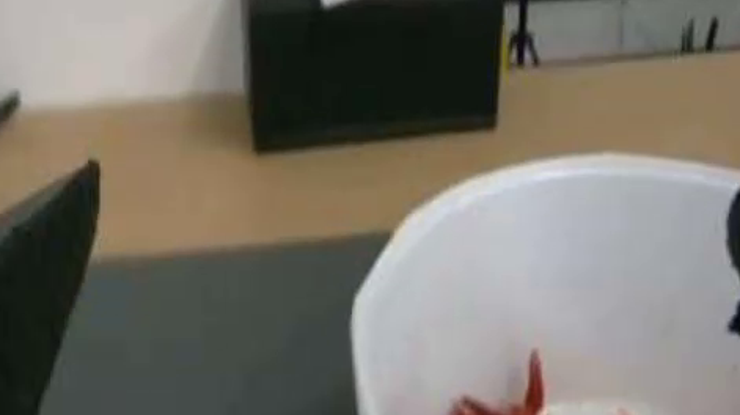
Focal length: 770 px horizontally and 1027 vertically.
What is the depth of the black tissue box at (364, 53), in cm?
62.0
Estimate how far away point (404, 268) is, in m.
0.301
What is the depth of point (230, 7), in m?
0.697
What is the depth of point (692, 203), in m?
0.339
